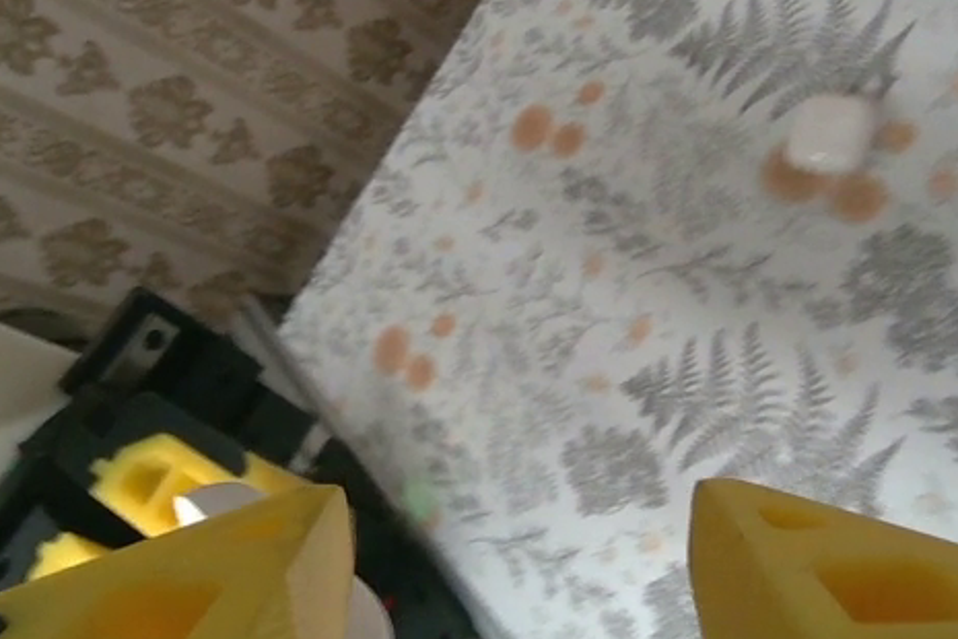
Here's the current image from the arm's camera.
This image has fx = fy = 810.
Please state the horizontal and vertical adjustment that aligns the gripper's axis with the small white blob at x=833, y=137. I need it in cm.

17.7 cm right and 7.7 cm down

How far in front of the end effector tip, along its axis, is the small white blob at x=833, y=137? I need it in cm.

34.3 cm

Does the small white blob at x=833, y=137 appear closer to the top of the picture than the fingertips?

yes

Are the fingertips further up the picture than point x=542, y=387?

no

